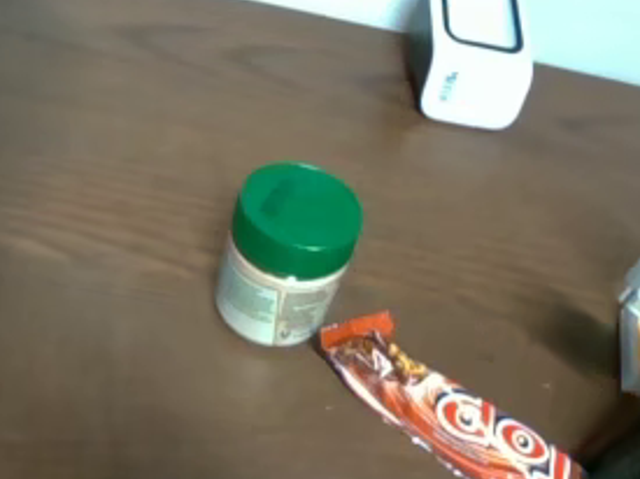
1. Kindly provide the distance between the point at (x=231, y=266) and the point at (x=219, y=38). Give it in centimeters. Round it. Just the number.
29
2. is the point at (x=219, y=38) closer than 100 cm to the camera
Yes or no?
yes
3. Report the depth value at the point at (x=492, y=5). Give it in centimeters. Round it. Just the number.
62
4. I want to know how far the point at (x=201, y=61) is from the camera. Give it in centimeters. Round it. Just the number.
60
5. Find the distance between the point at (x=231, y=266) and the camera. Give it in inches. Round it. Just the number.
16
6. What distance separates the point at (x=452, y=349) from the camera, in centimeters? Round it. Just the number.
46
